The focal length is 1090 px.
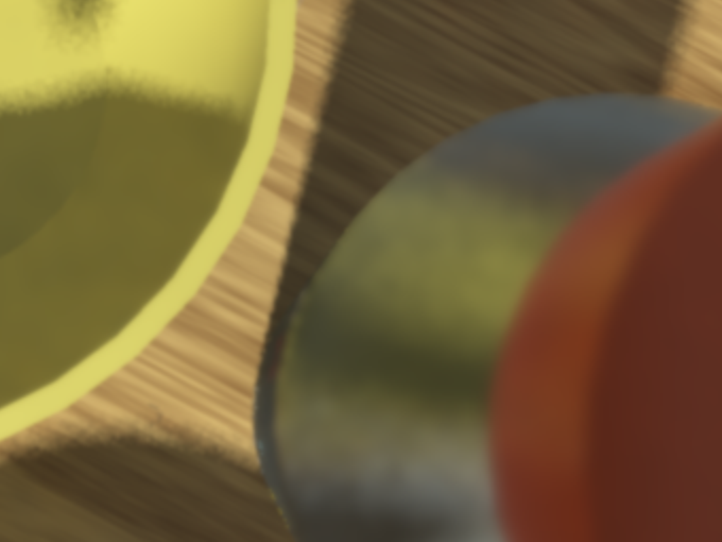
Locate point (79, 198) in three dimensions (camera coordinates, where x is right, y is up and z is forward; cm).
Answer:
(-3.9, 1.0, 15.0)

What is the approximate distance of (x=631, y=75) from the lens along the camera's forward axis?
16.8 cm

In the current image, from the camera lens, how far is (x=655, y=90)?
168mm

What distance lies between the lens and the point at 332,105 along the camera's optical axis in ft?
0.530

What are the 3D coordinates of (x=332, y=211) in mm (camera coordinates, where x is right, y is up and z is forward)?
(-4, 9, 160)

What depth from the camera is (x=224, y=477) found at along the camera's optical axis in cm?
15.3

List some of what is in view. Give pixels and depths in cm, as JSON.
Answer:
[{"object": "bottle", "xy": [635, 441], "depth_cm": 3.7}]

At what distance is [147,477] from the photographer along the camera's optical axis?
0.152m

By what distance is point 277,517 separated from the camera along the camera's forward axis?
0.154 meters

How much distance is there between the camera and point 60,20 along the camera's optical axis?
0.154 metres

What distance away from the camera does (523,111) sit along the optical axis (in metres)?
0.076
